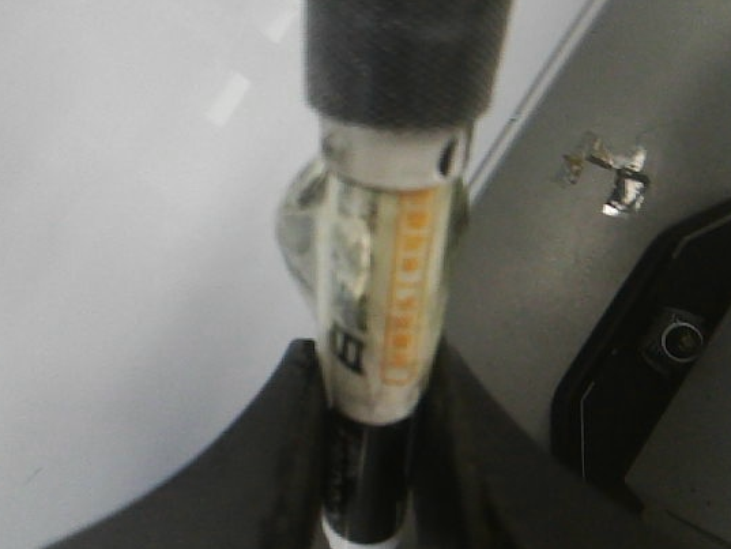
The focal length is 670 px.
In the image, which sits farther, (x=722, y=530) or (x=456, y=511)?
(x=722, y=530)

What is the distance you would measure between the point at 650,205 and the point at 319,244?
102.0cm

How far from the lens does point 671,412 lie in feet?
2.691

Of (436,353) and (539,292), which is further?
(539,292)

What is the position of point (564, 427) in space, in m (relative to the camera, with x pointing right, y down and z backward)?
(0.287, 0.219, -0.975)

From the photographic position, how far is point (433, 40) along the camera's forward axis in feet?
0.229

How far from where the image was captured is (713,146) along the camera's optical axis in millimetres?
1002

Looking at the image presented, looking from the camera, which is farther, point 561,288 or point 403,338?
point 561,288

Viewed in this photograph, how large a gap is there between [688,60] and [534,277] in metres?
0.407

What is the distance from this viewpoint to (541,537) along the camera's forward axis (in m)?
0.066

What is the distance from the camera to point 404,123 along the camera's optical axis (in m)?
0.074

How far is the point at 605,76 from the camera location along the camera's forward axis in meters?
1.023

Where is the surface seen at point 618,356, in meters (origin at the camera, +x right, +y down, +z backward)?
(0.344, 0.110, -0.913)

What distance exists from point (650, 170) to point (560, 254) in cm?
18.5

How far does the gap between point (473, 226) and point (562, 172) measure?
16.2cm

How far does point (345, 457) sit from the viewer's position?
4.37 inches

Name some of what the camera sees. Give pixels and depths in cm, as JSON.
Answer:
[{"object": "cylindrical marker pen", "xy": [381, 338], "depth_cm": 9.8}]

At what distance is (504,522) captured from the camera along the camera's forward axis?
6.9cm
